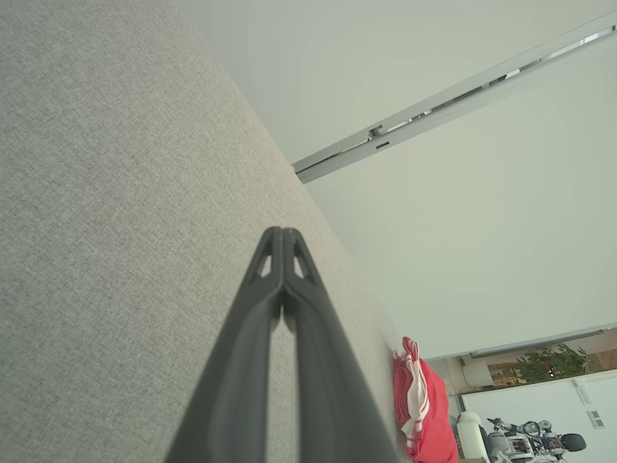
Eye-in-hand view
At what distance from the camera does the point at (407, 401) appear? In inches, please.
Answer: 20.6 inches or so.
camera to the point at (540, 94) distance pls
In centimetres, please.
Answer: Roughly 73.5 centimetres.
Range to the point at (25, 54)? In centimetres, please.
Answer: The point at (25, 54) sits about 15.7 centimetres away.
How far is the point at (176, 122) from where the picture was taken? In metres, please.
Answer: Roughly 0.259 metres from the viewpoint.
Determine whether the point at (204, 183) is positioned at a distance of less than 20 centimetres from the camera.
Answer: no
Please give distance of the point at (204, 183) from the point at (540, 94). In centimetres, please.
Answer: ~81.9 centimetres
